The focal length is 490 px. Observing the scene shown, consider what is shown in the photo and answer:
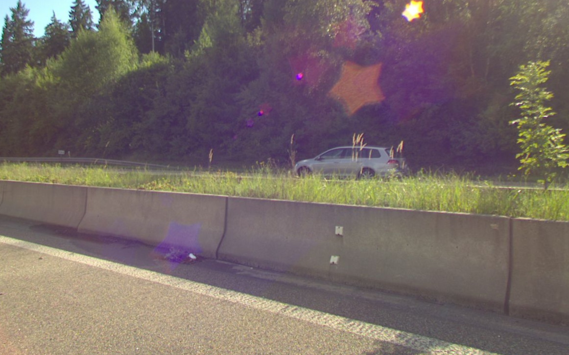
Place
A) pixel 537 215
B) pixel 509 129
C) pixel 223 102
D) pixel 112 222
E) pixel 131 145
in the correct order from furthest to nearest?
pixel 131 145 > pixel 223 102 > pixel 509 129 > pixel 112 222 > pixel 537 215

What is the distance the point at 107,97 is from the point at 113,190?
125ft

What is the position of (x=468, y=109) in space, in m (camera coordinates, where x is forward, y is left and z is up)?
(29.22, -10.19, 3.81)

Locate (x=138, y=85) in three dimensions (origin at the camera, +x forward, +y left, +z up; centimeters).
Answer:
(4250, 1322, 812)

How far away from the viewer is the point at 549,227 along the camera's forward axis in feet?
15.5

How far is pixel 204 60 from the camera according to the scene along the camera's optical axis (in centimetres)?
3611

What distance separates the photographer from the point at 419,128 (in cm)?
2745

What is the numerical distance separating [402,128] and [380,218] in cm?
2321

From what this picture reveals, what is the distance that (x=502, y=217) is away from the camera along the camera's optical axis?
16.2 feet

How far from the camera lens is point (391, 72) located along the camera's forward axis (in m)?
27.4

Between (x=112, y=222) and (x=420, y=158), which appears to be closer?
(x=112, y=222)

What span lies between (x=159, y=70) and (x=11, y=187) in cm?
3452

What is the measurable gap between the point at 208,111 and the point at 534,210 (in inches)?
1232

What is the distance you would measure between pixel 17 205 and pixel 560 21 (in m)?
24.4

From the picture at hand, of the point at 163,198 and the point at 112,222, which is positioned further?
the point at 112,222

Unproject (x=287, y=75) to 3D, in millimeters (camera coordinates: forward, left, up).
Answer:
(31087, -160, 6307)

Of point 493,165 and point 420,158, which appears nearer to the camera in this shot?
point 420,158

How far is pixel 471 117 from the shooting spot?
27.0 metres

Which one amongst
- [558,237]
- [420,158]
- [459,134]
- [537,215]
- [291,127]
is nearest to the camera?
[558,237]

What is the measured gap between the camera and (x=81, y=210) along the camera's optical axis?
8.86 metres

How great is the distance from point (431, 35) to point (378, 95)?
15.4 feet

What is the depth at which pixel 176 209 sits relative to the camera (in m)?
7.45

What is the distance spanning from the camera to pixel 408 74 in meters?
26.4
